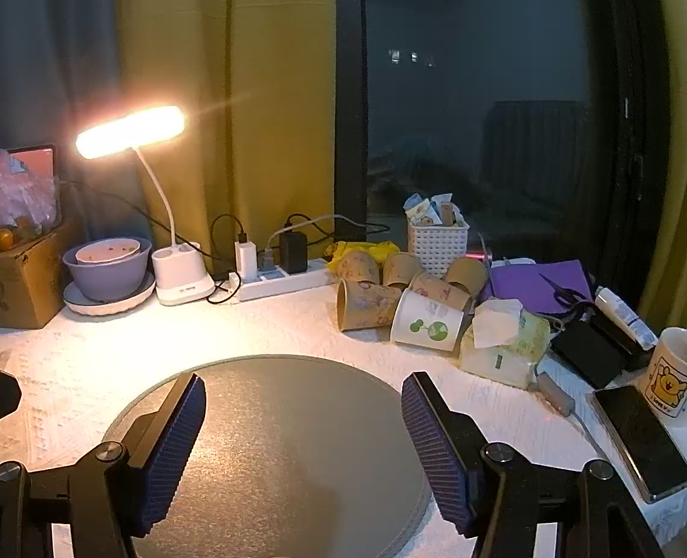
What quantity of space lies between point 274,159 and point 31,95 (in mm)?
514

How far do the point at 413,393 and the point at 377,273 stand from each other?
1.629 feet

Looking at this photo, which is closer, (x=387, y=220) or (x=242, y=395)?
(x=242, y=395)

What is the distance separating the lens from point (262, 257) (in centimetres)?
65.3

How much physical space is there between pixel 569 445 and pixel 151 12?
0.793m

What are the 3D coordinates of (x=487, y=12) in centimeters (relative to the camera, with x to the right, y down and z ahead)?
(36.1, -62.4, 67.0)

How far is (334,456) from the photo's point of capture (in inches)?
11.98

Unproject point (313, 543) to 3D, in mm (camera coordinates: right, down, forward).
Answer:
(-16, 191, 220)

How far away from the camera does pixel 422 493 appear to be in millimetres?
265

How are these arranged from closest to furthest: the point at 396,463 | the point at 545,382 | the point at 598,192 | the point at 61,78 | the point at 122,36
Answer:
1. the point at 396,463
2. the point at 545,382
3. the point at 122,36
4. the point at 61,78
5. the point at 598,192

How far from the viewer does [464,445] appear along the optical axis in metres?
0.080

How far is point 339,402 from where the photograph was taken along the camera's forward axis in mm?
374

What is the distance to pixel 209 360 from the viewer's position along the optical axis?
440mm

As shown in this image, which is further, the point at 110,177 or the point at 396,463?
the point at 110,177

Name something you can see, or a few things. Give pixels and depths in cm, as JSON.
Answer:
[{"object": "mat", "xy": [272, 428], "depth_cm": 33.5}]

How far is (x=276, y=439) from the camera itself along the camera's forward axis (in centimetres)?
32.0

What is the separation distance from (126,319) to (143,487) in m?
0.543

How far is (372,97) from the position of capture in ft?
2.183
